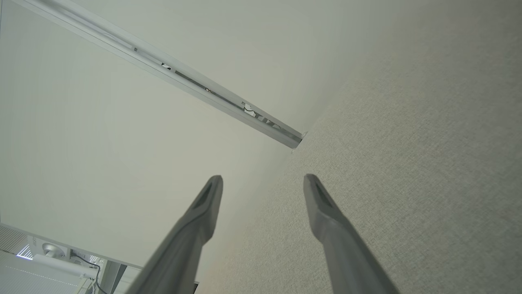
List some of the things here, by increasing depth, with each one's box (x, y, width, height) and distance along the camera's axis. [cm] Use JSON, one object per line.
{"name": "metal rail", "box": [12, 0, 290, 148], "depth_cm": 55.8}
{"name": "white panel", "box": [0, 1, 290, 269], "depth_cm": 78.0}

